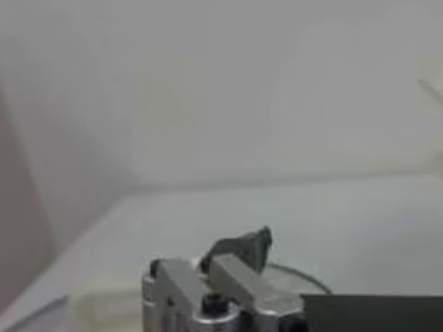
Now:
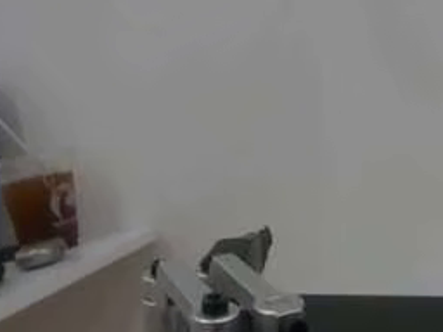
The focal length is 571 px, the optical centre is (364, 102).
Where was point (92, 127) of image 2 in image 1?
out of view
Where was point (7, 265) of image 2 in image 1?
out of view
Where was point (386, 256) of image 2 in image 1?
[213, 97]
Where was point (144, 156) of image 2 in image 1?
out of view
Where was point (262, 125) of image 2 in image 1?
out of view
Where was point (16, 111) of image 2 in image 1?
out of view
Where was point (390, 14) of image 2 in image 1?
out of view
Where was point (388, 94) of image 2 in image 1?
out of view
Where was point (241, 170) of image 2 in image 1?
out of view
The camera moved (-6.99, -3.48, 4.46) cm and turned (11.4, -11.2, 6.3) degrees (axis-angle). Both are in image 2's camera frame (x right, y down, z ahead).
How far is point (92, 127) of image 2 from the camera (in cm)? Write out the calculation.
Same point in image 1: out of view, so can't triangulate
Depth ≈ 76.5 cm
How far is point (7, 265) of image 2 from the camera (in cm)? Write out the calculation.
Same point in image 1: out of view, so can't triangulate
Depth ≈ 64.3 cm
